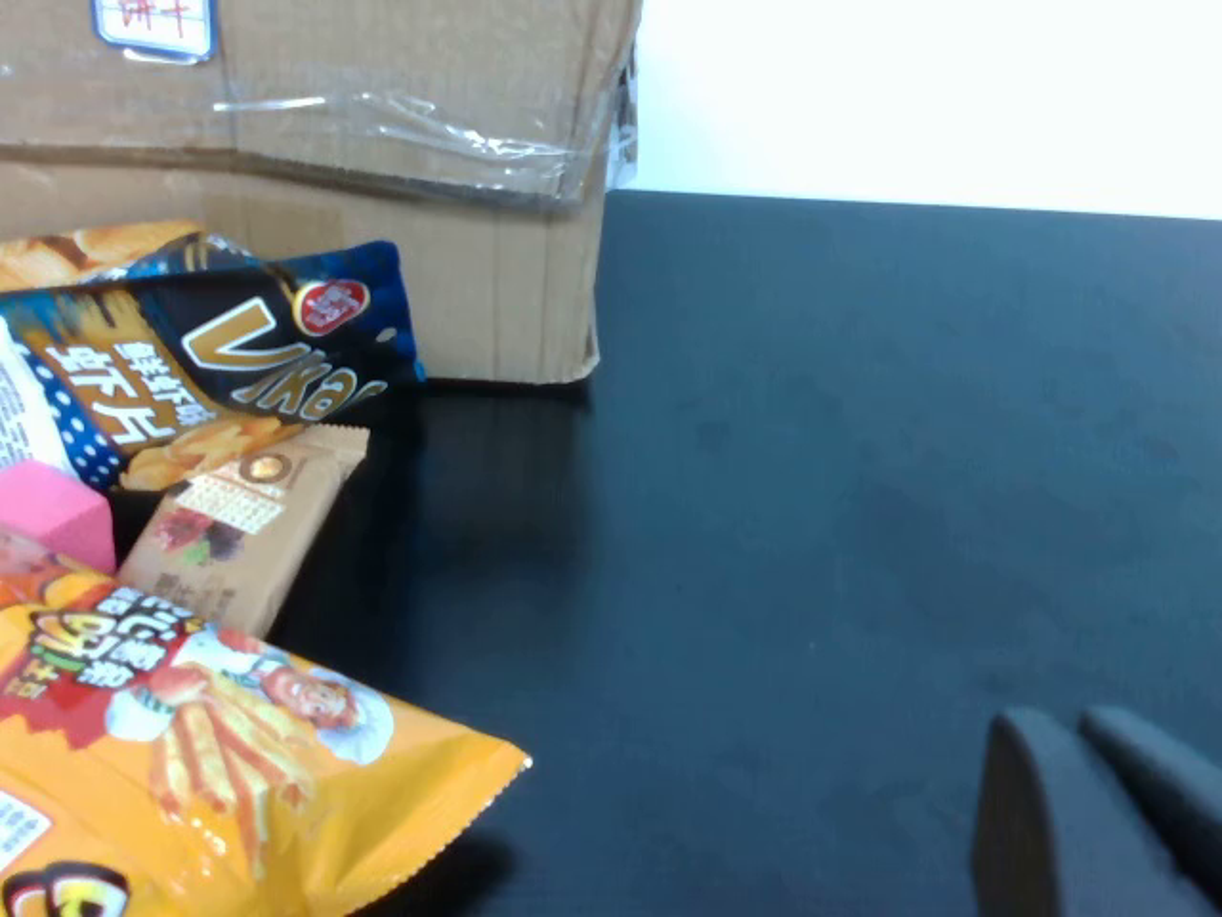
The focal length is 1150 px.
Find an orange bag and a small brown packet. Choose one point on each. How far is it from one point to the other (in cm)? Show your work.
Orange bag: at (212, 747), depth ≈ 27.8 cm
Small brown packet: at (239, 526), depth ≈ 40.1 cm
Difference in the image plane ≈ 5.8 cm
Depth difference = 40.1 - 27.8 = 12.3 cm
Straight-line distance = √(difference in the image plane² + depth difference²) = √(5.8² + 12.3²) = 13.6 cm
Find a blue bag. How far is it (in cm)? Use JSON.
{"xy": [231, 373], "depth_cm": 38.8}
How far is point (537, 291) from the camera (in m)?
0.475
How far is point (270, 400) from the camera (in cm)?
40.4
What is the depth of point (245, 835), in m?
0.263
